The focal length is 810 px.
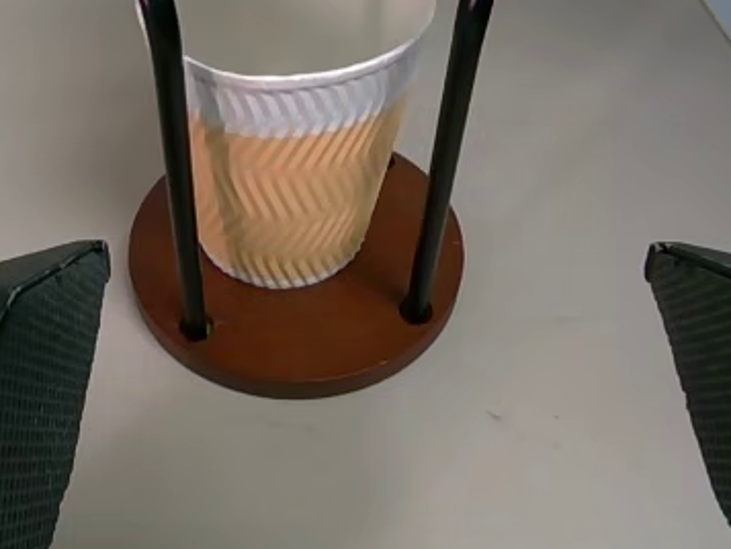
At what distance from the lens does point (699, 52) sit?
1.130ft

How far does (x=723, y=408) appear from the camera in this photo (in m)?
0.094

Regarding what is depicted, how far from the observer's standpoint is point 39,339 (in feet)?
0.260

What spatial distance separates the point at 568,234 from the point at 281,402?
112 millimetres

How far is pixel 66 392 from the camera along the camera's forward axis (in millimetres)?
89

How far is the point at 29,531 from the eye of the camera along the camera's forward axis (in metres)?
0.077

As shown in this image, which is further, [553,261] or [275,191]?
[553,261]

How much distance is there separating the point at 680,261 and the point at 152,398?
0.544 ft

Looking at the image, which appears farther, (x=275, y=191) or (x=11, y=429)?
(x=275, y=191)

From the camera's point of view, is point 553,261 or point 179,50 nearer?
point 179,50

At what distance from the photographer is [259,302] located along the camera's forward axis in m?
0.237

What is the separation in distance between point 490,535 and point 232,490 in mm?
67

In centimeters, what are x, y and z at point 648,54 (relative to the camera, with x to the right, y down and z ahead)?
(11.7, -9.2, 34.1)

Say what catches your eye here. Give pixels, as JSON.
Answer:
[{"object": "wire cup holder", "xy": [299, 306]}]

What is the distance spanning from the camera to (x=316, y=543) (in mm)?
208

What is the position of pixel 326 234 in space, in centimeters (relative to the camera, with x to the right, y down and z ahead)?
(-1.1, -1.1, 21.9)

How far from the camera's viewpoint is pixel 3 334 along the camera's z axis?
0.231ft

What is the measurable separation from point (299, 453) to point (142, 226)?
87 mm
